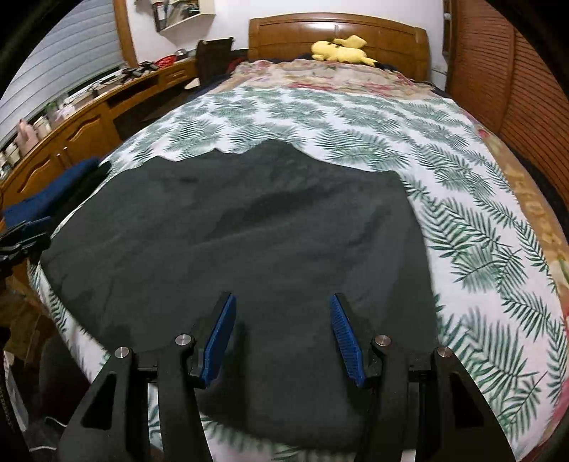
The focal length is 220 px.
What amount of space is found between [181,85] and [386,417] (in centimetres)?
216.4

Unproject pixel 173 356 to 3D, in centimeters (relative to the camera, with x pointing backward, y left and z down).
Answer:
(-6.6, 3.9, 4.2)

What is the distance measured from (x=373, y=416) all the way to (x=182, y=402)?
5.4 centimetres

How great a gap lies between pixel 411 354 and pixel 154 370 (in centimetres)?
9.8

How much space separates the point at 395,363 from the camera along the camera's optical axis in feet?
0.20

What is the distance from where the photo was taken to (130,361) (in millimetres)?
59

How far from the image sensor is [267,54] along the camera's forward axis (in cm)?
143.0

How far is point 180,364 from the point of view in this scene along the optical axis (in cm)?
6.2

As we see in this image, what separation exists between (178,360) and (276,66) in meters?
1.78

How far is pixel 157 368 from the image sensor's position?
0.06 m

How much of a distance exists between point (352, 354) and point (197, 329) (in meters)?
0.06

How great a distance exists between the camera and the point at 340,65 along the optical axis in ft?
3.65

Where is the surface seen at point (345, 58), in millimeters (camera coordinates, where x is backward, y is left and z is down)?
(-1135, -444, -1261)

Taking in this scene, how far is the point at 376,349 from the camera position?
7.1 centimetres

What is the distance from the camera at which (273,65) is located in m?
1.30

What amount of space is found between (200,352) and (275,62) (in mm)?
2023

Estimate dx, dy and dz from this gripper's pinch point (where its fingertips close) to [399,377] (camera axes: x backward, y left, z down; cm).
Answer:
(7.5, -3.7, 0.8)

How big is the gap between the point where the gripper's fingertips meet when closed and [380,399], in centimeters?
8.6

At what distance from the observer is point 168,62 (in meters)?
1.18

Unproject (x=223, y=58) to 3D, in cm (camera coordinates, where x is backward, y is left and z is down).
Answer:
(-126.6, 45.0, -140.0)
